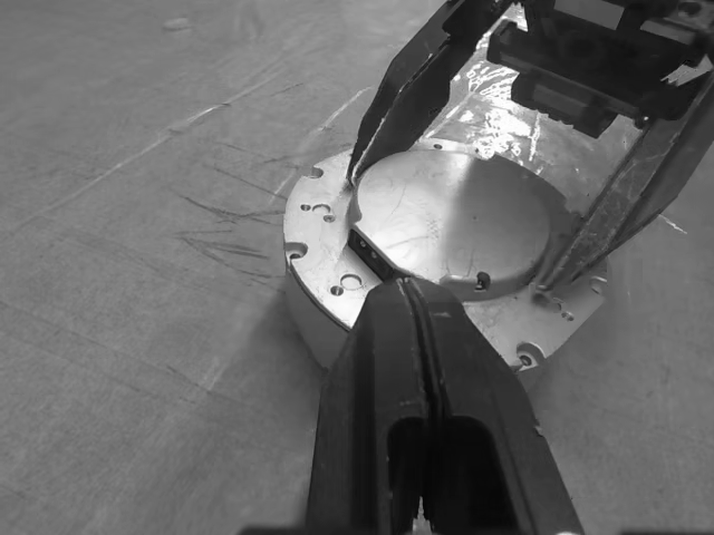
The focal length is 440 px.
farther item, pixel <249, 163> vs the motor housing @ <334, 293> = pixel <249, 163>
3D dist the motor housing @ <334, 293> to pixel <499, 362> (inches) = 2.1
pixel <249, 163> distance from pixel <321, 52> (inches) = 5.9
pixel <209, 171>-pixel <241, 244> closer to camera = pixel <241, 244>
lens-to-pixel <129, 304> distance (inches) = 6.3
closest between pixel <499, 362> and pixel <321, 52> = pixel <499, 362>
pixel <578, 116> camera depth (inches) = 5.7
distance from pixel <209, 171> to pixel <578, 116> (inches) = 6.4
